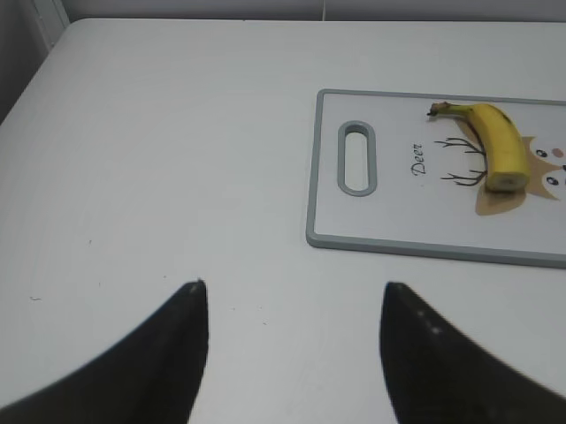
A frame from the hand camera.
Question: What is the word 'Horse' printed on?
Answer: The printed word is actually 'Deer', and it's on the white board with the grey edge.

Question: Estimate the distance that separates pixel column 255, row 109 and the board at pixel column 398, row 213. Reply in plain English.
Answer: The actual distance between pixel column 255, row 109 and the board at pixel column 398, row 213 is close to 221mm.

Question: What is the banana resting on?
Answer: The banana is resting on the white board with the grey rim.

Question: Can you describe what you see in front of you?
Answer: I'm looking down at a white tabletop that is mostly empty. Toward the upper right there is a white board with a grey rim, a handle slot and a printed deer picture, and a yellow banana is lying on it. Two dark, blurry gripper fingers show at the bottom of the view.

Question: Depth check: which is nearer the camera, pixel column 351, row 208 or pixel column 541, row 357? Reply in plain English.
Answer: Out of pixel column 351, row 208 and pixel column 541, row 357, closest to the camera is pixel column 541, row 357.

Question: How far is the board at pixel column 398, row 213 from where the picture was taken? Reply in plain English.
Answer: The camera sees the board at pixel column 398, row 213 at a depth of 418mm.

